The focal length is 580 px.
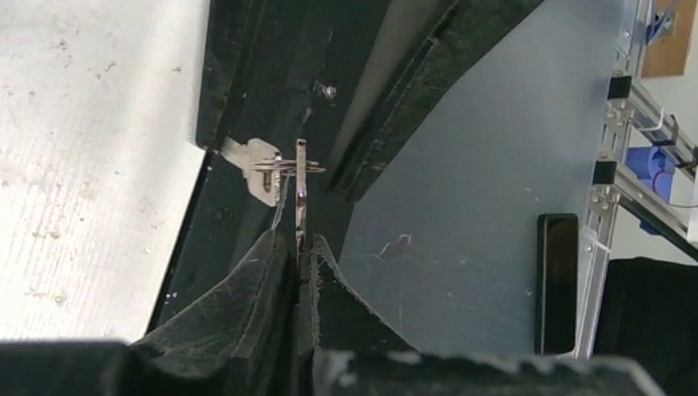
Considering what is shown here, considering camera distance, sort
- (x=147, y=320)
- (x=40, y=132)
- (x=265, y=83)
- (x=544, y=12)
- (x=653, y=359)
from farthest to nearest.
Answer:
1. (x=653, y=359)
2. (x=544, y=12)
3. (x=265, y=83)
4. (x=147, y=320)
5. (x=40, y=132)

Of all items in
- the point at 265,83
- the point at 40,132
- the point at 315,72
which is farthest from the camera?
the point at 315,72

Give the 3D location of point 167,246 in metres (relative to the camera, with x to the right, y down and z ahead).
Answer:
(-0.118, 0.031, 0.367)

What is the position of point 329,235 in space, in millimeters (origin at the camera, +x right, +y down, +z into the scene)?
(-16, 29, 455)

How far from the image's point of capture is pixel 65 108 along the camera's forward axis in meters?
0.321

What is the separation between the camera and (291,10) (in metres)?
0.422

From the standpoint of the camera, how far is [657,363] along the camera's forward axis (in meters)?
0.859

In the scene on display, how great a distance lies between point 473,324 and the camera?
0.586m

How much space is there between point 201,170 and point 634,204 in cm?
62.2

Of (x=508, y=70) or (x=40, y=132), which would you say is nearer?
(x=40, y=132)

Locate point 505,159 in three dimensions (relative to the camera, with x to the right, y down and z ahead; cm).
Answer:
(16.4, -4.1, 61.6)

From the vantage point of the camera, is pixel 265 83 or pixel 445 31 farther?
pixel 265 83

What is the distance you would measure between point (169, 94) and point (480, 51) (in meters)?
0.295

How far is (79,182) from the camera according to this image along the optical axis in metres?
0.328

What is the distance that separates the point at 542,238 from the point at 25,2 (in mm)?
549

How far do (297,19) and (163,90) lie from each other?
0.122m

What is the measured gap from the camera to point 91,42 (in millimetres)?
328

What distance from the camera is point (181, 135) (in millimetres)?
370

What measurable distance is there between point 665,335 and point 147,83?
0.825 m

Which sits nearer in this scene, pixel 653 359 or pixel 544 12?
pixel 544 12

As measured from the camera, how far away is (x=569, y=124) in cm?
70.1

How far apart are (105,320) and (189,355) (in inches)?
11.91

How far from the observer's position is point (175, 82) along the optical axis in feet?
1.200
